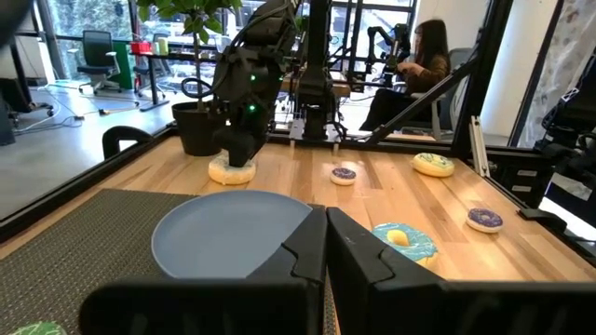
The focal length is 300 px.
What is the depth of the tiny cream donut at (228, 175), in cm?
54.1
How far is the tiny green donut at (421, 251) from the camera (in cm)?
34.8
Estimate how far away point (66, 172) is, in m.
2.339
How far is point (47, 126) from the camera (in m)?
3.276
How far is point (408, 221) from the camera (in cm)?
45.5
